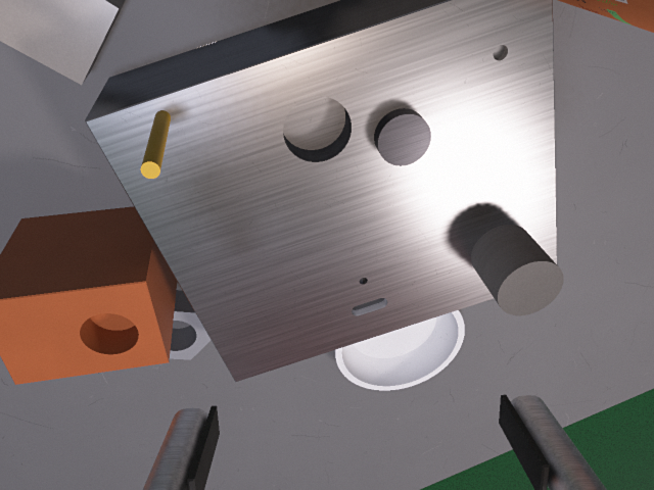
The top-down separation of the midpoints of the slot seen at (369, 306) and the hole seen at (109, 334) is 12.9 centimetres.
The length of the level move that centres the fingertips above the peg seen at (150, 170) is 8.2 centimetres.
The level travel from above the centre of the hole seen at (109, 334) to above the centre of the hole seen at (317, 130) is 13.4 centimetres.
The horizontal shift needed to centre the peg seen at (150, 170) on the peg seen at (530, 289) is 17.8 centimetres.
